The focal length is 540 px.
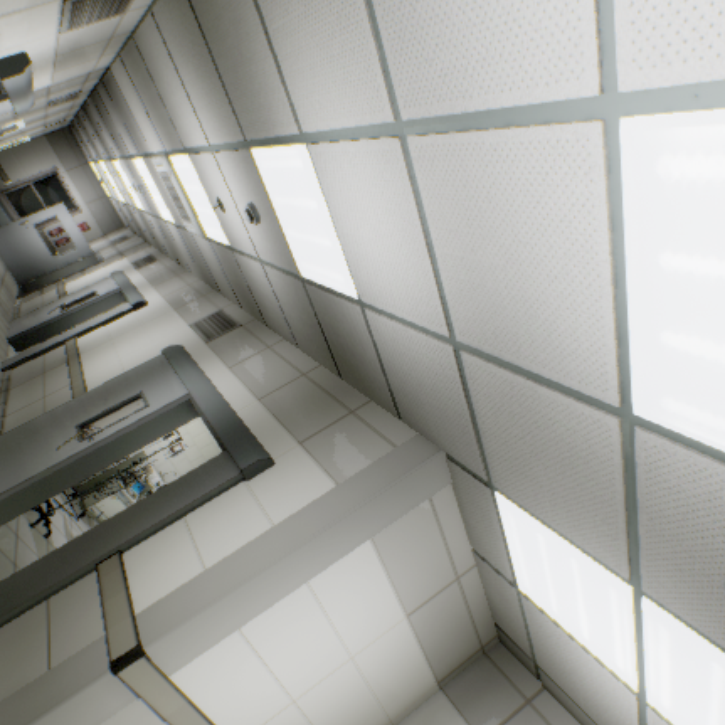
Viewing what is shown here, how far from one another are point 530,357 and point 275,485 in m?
2.30

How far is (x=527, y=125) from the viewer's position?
1696mm

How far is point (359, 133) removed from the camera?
2577 millimetres

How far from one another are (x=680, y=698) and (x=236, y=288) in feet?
19.9

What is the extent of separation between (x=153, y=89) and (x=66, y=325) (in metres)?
6.25

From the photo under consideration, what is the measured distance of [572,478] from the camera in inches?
92.5

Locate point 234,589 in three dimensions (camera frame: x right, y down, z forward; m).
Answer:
(-0.75, 1.35, 3.07)

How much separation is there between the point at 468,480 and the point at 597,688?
1579 millimetres

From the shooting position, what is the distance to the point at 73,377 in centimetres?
708

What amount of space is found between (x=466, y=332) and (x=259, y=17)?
6.13 ft

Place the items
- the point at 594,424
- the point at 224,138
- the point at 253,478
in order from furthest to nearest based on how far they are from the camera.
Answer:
the point at 224,138, the point at 253,478, the point at 594,424

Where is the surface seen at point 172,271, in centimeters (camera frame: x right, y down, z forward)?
(-362, -167, 1060)

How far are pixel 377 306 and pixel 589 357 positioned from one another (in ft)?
5.33

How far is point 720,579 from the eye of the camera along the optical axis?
1.83m

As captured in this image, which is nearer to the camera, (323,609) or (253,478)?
(323,609)

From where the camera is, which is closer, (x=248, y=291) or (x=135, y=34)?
(x=135, y=34)

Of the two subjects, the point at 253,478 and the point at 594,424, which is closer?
the point at 594,424

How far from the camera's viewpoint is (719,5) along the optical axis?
1.12m

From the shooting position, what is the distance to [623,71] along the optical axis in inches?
53.1

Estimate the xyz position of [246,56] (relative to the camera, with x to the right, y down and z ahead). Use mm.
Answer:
(-643, -1686, 3218)

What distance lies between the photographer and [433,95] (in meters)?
1.99

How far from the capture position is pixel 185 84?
4.48 meters

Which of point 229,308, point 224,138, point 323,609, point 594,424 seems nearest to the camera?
point 594,424
